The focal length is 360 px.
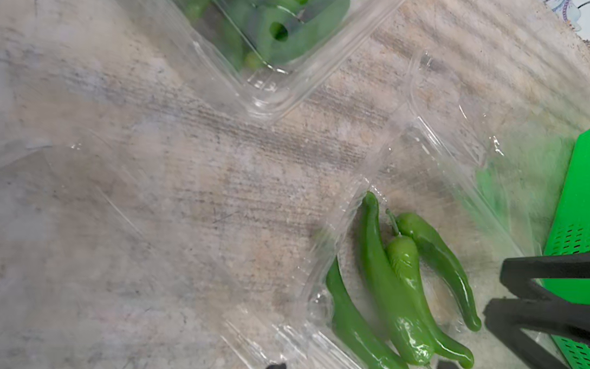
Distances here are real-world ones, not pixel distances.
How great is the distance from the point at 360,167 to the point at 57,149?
0.160 meters

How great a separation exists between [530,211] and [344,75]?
251 millimetres

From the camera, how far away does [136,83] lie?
0.191m

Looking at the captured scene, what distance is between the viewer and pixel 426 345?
20.0 centimetres

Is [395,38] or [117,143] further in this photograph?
[395,38]

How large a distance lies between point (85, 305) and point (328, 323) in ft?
0.376

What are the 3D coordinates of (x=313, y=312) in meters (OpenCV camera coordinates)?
(0.012, 0.067, 0.207)

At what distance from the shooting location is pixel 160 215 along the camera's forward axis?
7.19 inches

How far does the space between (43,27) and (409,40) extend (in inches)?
9.87

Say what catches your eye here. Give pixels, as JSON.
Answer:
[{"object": "full punnet", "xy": [278, 86]}]

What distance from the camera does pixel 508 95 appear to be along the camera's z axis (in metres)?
0.378

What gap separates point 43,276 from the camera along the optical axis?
0.159 metres

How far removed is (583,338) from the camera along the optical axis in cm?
12.0

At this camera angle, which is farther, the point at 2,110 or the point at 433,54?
the point at 433,54

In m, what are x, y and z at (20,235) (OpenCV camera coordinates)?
(-0.100, 0.018, 0.159)

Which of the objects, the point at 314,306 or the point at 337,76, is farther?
the point at 337,76

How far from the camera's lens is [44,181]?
16.6cm

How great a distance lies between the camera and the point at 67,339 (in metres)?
0.158
